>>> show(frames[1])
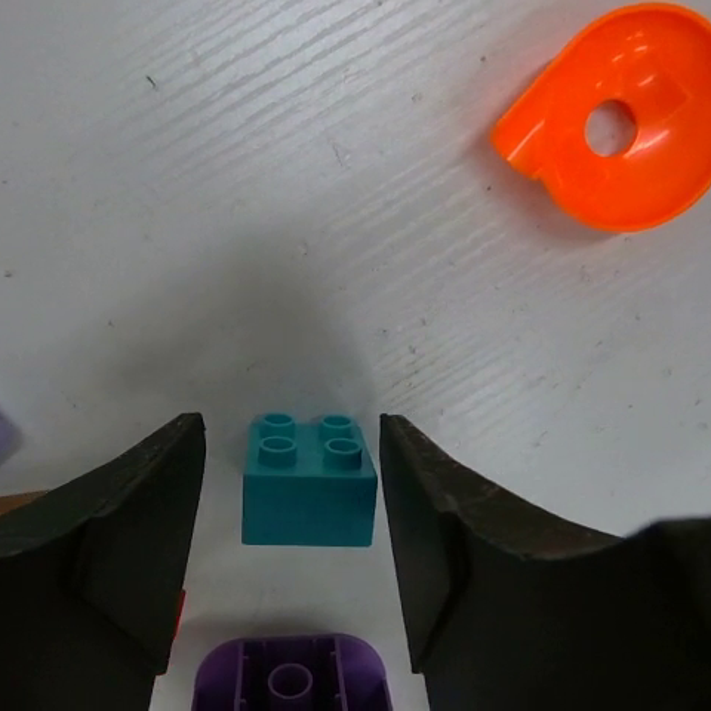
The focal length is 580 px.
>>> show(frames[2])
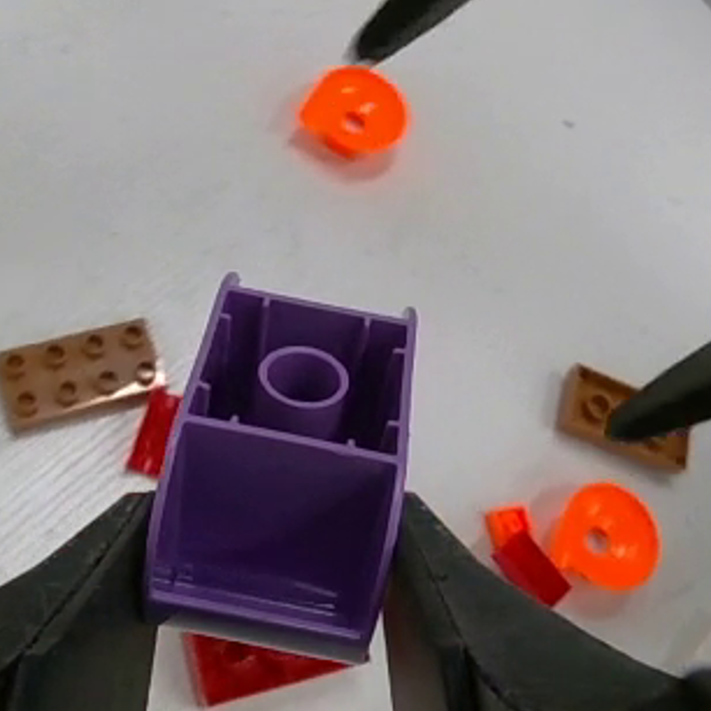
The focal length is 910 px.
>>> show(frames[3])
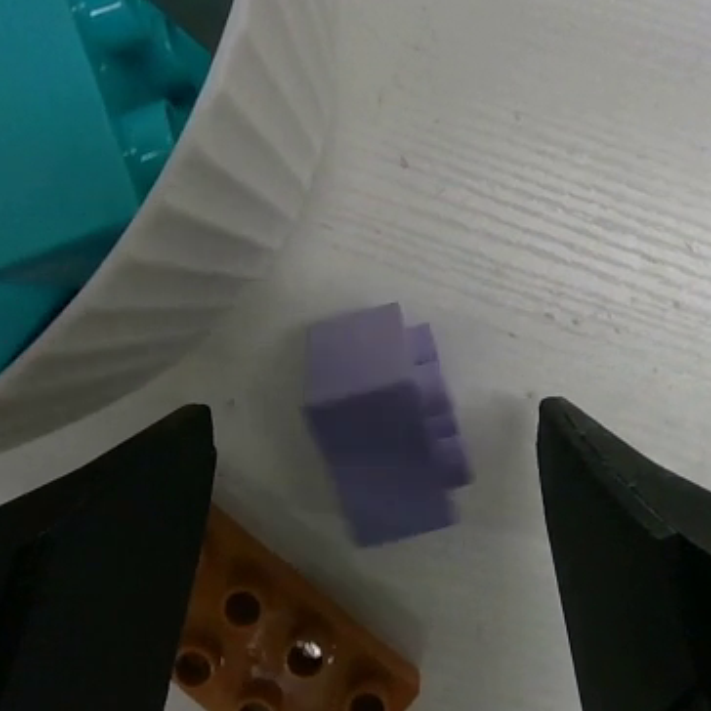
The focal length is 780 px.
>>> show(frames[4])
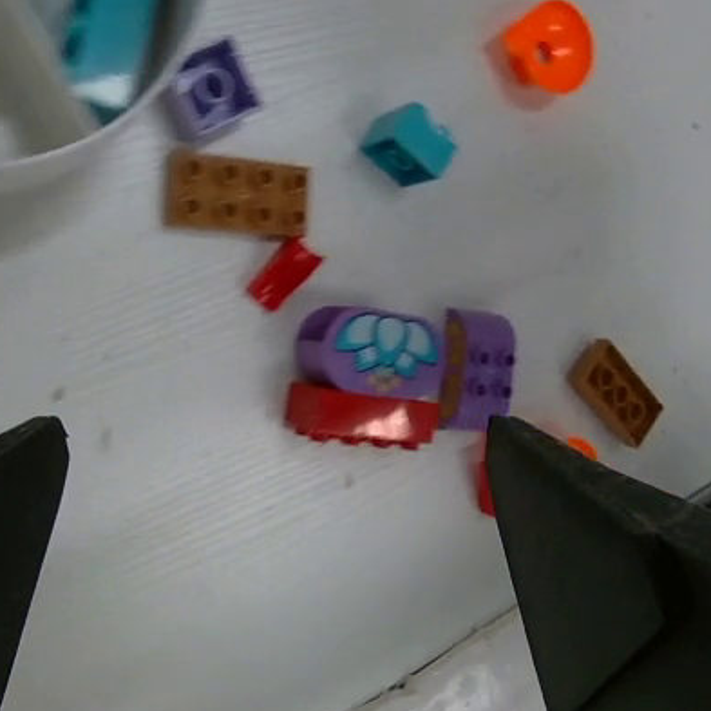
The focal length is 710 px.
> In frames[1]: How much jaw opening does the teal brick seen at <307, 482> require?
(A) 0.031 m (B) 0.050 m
A
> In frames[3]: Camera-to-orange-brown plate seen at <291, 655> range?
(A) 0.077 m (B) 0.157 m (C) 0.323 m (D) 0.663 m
B
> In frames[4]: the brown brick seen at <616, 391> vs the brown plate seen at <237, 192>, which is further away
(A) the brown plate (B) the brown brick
B
